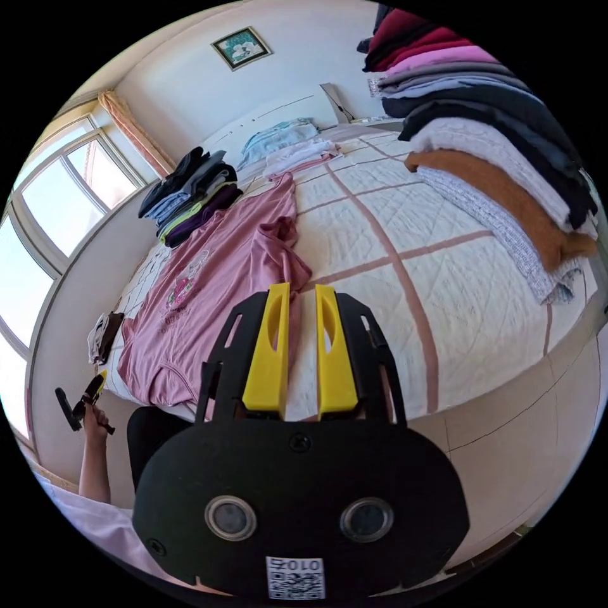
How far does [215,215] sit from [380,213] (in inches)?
20.74

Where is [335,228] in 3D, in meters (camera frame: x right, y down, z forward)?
(0.049, -0.126, 0.257)

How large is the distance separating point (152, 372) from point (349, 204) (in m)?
0.511

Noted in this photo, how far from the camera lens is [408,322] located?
15.5cm

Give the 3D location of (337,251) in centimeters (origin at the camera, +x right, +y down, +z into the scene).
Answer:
(4.4, -8.0, 23.1)

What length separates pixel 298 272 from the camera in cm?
22.8

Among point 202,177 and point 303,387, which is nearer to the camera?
point 303,387

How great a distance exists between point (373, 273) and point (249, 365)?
0.562ft

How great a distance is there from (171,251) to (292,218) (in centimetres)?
65.8

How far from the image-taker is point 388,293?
174mm

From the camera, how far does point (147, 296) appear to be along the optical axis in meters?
0.443

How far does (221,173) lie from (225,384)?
86.2 cm

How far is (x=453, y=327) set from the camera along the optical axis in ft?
0.441

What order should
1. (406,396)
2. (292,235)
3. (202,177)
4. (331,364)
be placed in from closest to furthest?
(331,364) < (406,396) < (292,235) < (202,177)

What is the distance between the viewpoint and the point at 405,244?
0.192 meters

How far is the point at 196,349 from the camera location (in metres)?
0.247

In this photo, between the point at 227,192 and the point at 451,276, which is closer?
the point at 451,276

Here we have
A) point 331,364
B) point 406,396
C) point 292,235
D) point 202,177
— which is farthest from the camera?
point 202,177

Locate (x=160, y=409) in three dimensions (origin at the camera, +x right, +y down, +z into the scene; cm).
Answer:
(-36.3, 24.8, 31.9)

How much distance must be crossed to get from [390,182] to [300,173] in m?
0.346

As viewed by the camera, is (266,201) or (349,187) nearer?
(349,187)

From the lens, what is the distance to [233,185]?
61.8 cm

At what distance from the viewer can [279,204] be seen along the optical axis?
0.375 m
